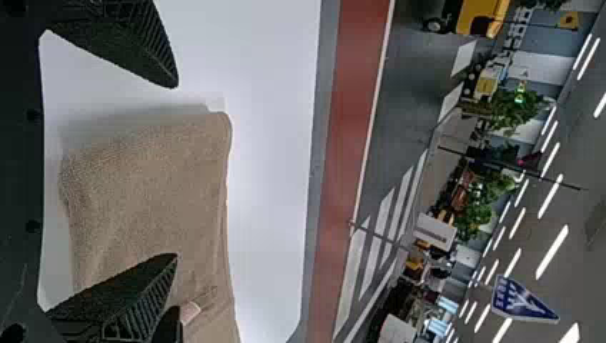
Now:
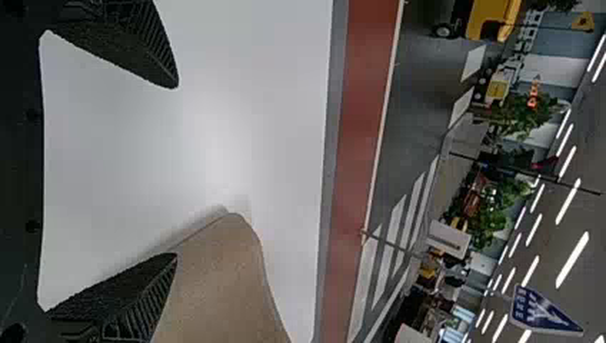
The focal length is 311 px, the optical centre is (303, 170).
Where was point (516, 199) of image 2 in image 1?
[502, 193]
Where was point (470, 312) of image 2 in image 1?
[455, 302]
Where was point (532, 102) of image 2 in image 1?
[519, 98]
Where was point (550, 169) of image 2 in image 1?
[535, 164]
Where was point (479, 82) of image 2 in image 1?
[468, 77]
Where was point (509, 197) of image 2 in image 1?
[495, 192]
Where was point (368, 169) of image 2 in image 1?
[357, 161]
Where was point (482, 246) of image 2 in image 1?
[467, 239]
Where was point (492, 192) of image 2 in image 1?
[478, 186]
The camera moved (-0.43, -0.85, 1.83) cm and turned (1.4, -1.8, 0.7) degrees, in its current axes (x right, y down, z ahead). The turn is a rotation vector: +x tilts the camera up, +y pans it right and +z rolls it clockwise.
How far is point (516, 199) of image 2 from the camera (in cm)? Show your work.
In image 1: (502, 193)
Lens distortion: small
Without the rotation = (502, 193) rotated by (-1.4, 1.8, -0.7) degrees = (517, 199)
Shift in x = 517 - 516 = 1 px, too small to triangulate
Estimated depth: about 1216.4 cm
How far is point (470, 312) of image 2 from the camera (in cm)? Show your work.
In image 1: (455, 302)
Lens distortion: small
Without the rotation = (455, 302) rotated by (-1.4, 1.8, -0.7) degrees = (471, 311)
Shift in x = 471 - 470 = 1 px, too small to triangulate
Estimated depth: about 1141.9 cm
